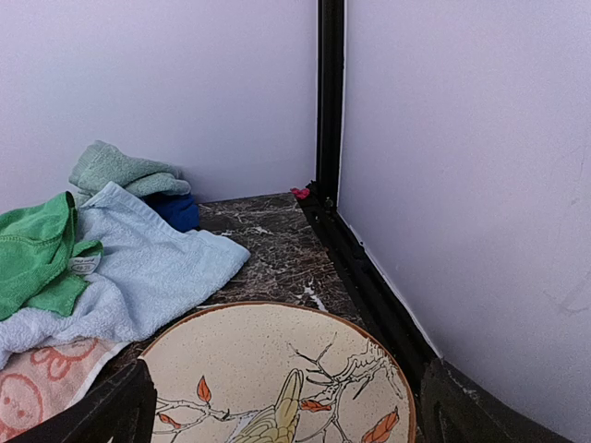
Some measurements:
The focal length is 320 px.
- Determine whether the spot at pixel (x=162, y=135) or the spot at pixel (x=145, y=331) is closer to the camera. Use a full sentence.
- Of the spot at pixel (x=162, y=135) and the spot at pixel (x=145, y=331), nearest the camera position is the spot at pixel (x=145, y=331).
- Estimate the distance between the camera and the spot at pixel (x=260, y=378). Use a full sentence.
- The spot at pixel (x=260, y=378) has a depth from the camera of 21.0 centimeters.
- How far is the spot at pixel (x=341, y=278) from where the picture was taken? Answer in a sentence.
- The distance from the camera to the spot at pixel (x=341, y=278) comes out to 34.4 centimeters.
